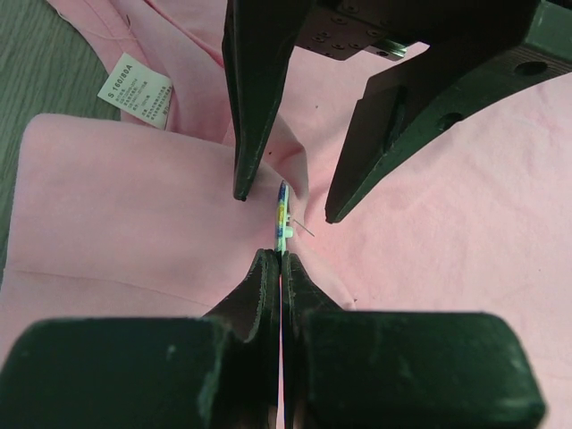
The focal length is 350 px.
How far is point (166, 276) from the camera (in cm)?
20.4
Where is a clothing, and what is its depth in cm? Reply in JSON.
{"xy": [130, 227], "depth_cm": 19.8}
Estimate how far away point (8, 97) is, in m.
0.19
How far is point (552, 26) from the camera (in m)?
0.09
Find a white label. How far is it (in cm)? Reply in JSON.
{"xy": [138, 89], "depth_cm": 21.3}
